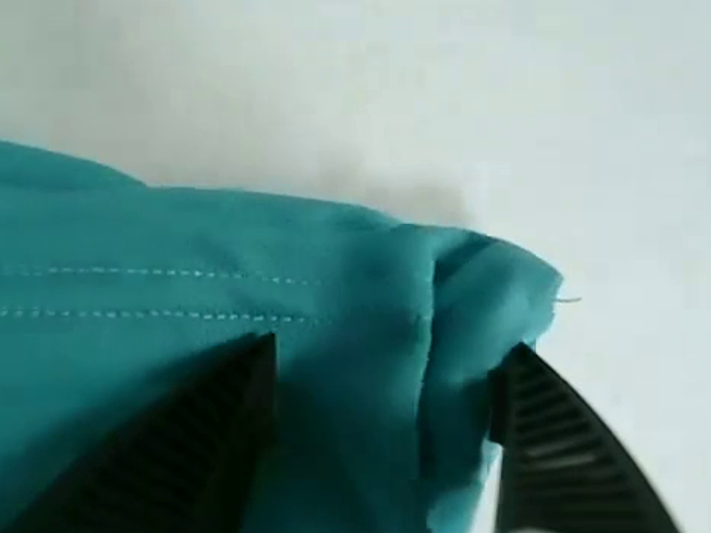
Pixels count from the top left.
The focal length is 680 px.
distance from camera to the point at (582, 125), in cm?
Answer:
approximately 16.6 centimetres
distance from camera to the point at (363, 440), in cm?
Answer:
approximately 12.7 centimetres
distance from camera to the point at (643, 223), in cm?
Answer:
approximately 16.6 centimetres
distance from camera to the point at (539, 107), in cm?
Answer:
approximately 16.3 centimetres
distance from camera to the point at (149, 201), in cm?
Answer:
approximately 12.7 centimetres
